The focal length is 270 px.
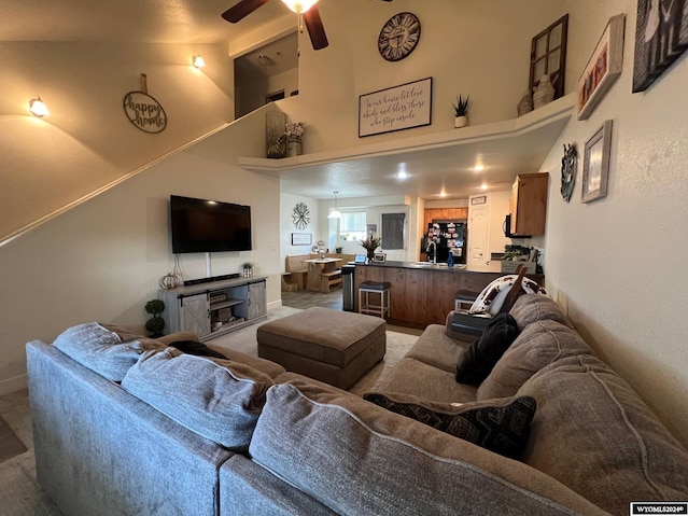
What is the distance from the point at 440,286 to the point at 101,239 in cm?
416

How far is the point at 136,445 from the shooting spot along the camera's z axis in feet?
2.85

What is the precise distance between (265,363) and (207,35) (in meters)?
5.37

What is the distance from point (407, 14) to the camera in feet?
11.8

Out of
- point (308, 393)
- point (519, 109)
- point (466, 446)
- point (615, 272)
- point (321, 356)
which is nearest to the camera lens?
point (466, 446)

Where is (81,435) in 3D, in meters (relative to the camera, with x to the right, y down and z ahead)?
(-1.06, 0.72, 1.10)

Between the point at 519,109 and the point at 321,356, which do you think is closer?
the point at 321,356

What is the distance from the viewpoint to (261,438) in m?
0.67

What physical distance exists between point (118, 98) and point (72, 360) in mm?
4090

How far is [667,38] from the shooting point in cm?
86

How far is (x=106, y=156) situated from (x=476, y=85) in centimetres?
483

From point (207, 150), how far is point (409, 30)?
320 centimetres

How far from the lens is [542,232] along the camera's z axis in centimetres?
323

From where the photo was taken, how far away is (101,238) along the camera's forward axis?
2.92m

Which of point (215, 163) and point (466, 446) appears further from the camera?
point (215, 163)

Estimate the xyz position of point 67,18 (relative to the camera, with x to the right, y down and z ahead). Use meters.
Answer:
(-2.99, -2.59, 2.93)

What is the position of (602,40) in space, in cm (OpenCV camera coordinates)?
(139, -117, 145)

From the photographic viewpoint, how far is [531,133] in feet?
9.03

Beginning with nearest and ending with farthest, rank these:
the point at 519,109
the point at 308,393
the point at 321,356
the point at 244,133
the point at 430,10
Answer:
the point at 308,393
the point at 321,356
the point at 519,109
the point at 430,10
the point at 244,133

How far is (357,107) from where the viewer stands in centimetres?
400

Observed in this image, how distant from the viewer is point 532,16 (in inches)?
114

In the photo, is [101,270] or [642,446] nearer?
[642,446]

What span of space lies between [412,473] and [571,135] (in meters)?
2.90
